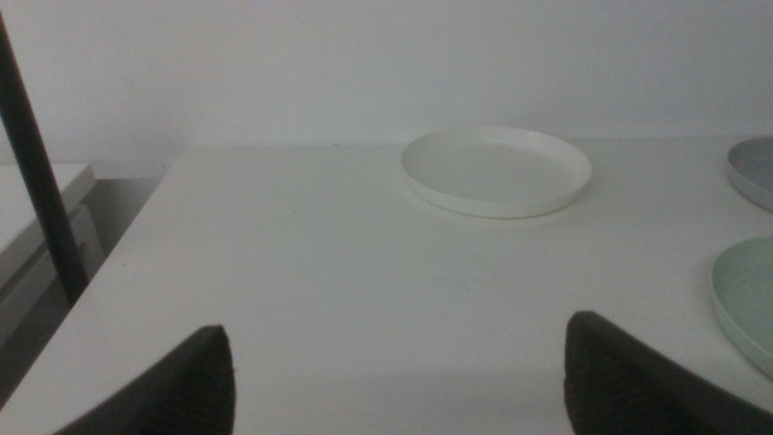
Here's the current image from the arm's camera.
How far must the arm move sideways so the gripper is aligned with the mint bowl at (749, 296)?
Options: 24.7 cm to the right | 24.7 cm to the left
Answer: 24.7 cm to the right
If we only count the gripper's forward direction, how far is the mint bowl at (749, 296) from the fingertips?
Options: 14.0 cm | 22.9 cm
Answer: 22.9 cm
From the wrist camera view, how far is the dark pole at (36, 163) from the fingertips?
Options: 62.0 cm | 155.7 cm | 98.2 cm | 39.1 cm
Answer: 39.1 cm
